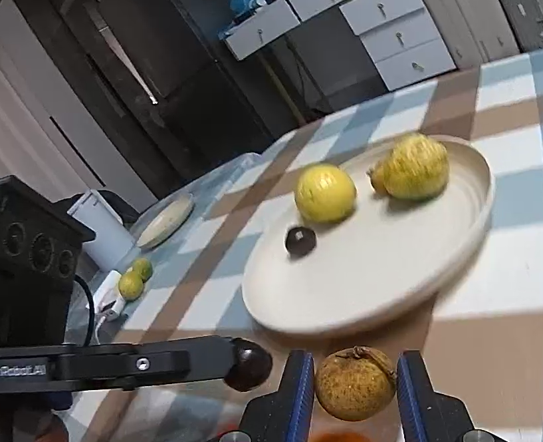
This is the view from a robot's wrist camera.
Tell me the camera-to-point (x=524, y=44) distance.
approx. 1.38 m
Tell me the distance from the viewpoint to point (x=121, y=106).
approx. 2.78 m
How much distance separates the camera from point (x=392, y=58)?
approx. 1.75 m
